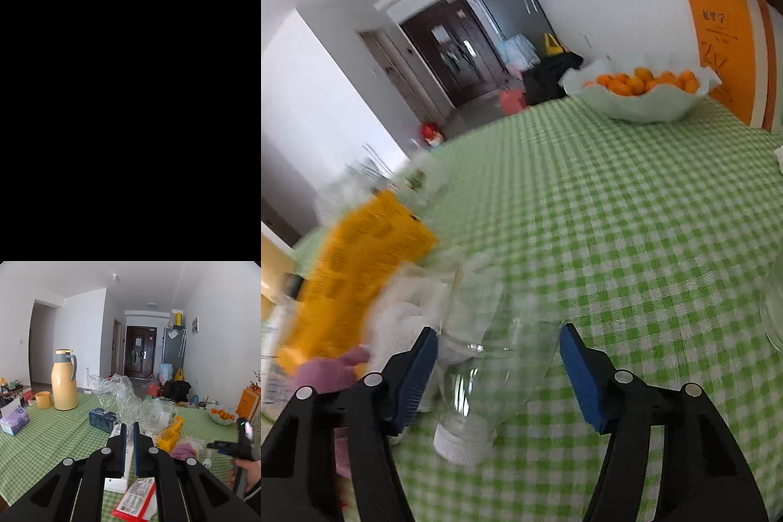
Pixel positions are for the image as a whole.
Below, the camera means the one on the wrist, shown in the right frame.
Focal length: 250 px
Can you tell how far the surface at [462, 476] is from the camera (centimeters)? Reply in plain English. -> 11.2 cm from the camera.
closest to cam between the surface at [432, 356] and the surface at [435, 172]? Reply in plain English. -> The surface at [432, 356] is in front.
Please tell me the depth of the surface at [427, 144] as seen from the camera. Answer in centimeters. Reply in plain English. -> Somewhere near 263.4 cm.
